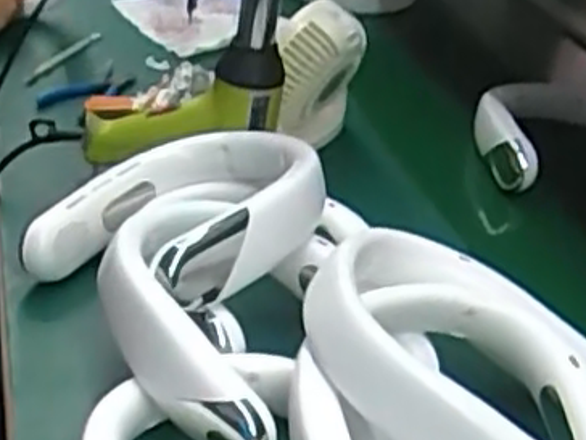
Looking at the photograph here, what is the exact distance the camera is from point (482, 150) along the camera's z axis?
1040 mm

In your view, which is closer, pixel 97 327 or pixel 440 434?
pixel 440 434

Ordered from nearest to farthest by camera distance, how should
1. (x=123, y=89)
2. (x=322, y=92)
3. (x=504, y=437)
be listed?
(x=504, y=437), (x=322, y=92), (x=123, y=89)

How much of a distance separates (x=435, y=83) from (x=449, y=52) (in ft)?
0.170

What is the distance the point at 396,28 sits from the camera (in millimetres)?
1463

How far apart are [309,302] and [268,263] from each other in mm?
82

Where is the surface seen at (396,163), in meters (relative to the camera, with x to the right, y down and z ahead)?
(0.109, -0.059, 1.039)

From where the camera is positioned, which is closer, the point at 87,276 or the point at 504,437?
the point at 504,437

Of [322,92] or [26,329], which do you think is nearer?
[26,329]

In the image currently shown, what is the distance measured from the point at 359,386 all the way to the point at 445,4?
3.347 ft

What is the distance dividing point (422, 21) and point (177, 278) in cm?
94.0

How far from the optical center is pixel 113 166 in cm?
79.5

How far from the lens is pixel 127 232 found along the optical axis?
652 millimetres

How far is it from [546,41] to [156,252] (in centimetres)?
107.3

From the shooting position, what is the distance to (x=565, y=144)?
113.6 centimetres

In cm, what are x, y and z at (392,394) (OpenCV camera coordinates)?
(5.4, 9.4, 53.3)

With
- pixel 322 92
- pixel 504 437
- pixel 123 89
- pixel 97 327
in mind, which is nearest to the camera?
pixel 504 437

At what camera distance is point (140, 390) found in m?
0.599

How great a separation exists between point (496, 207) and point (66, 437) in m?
0.559

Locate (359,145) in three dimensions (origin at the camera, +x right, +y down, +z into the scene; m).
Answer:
(0.070, -0.078, 1.035)

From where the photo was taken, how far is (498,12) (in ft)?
4.865

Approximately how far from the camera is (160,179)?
0.816 metres

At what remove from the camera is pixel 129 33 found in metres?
1.150
